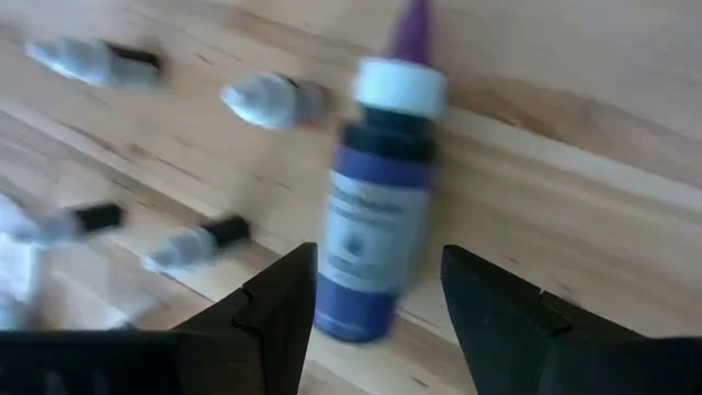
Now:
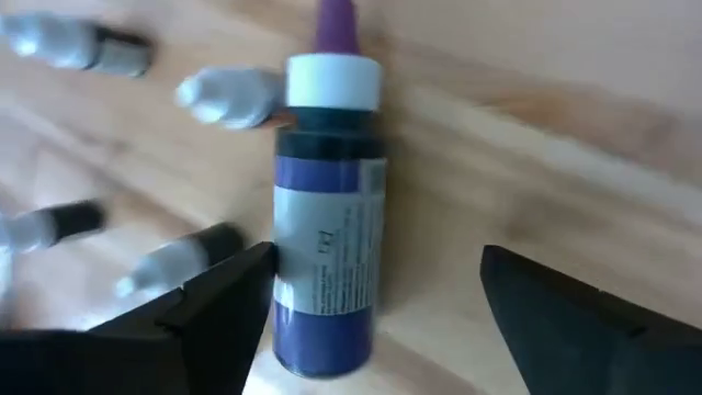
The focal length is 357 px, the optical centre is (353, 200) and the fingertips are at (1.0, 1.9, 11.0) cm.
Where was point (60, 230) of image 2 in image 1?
[87, 227]
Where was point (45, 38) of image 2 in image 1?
[75, 59]
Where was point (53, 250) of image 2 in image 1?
[77, 245]
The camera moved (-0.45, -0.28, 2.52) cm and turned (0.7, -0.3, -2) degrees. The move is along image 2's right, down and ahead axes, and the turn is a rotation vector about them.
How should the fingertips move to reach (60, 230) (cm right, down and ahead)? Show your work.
In image 1: (87, 227)
Lens distortion: small
Corrected for the turn = (87, 227) rotated by (-0.7, 0.3, 2) degrees = (89, 222)
Parallax in x = 89 − 60 = 29 px
Pixels from centre = 89 − 353 = -264 px
Depth = (focal length × move right − pixels from centre × move ahead) ÷ parallax = (357 × (-0.45) − (-264) × 2.52) ÷ 29 = (-160.65 − (-665.28)) ÷ 29 = 504.63 ÷ 29 = 17.4 cm
Right of the camera ≈ -14.5 cm
Down from the camera ≈ 1.5 cm
From the fingertips = (right, down, depth) − fingertips = (-14.5, 1.5, 17.4) − (1.0, 1.9, 11.0) = (-15.5, -0.4, 6.4) cm
Is that point where the fingertips would close? no
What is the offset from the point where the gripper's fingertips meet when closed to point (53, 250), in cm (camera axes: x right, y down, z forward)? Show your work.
In image 1: (77, 245)
Lens distortion: small
Corrected for the turn = (77, 245) rotated by (-0.7, 0.3, 2) degrees = (78, 240)
Parallax in x = 78 − 53 = 25 px
Pixels from centre = 78 − 353 = -275 px
Depth = (focal length × move right − pixels from centre × move ahead) ÷ parallax = (357 × (-0.45) − (-275) × 2.52) ÷ 25 = (-160.65 − (-693)) ÷ 25 = 532.35 ÷ 25 = 21.3 cm
Right of the camera ≈ -18.3 cm
Down from the camera ≈ 3.1 cm
From the fingertips = (right, down, depth) − fingertips = (-18.3, 3.1, 21.3) − (1.0, 1.9, 11.0) = (-19.3, 1.2, 10.3) cm
Is that point where the fingertips would close? no
